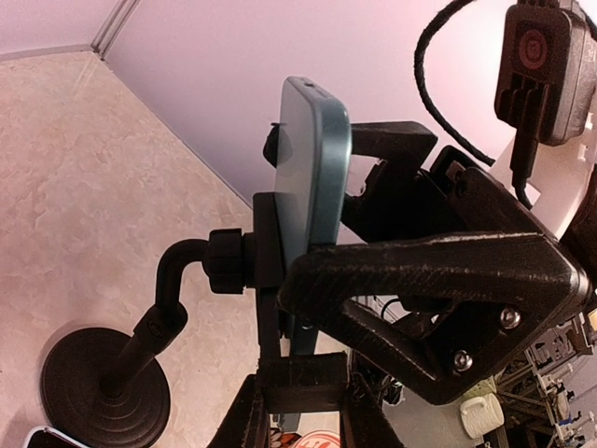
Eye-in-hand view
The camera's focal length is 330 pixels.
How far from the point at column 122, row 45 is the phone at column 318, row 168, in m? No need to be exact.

0.70

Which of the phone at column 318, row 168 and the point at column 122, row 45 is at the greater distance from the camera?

point at column 122, row 45

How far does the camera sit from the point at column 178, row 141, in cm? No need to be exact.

53

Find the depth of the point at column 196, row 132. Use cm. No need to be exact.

60

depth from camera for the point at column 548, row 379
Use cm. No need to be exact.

226

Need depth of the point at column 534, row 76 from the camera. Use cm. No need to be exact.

8

